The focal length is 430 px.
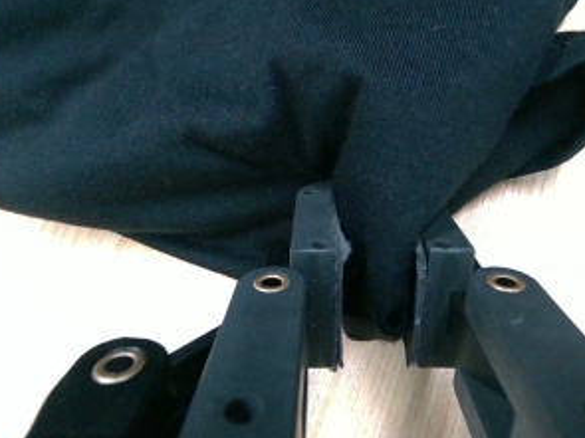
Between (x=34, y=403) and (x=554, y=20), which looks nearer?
(x=554, y=20)

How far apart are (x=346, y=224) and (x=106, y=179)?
0.06 meters

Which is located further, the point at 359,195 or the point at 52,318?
the point at 52,318

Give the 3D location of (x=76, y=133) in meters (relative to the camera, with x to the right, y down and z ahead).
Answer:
(-0.054, -0.021, 0.112)

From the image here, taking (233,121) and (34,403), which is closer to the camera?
(233,121)

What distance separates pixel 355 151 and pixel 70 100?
91 millimetres

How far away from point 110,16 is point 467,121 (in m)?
0.12

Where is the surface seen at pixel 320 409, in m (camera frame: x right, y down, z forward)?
(0.007, 0.045, 0.101)

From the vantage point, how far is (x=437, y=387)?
93 millimetres

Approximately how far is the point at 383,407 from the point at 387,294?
1.26 inches

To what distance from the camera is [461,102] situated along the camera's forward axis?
7.7 cm

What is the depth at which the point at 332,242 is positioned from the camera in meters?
0.08

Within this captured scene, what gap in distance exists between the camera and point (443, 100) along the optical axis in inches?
3.04

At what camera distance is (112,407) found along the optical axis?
5.5 centimetres

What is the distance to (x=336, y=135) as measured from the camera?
0.09m

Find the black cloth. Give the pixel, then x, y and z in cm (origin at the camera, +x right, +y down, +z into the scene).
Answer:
(207, 98), at (-1.9, -2.7, 9.7)

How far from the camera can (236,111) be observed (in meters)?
0.09

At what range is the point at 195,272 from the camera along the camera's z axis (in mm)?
108
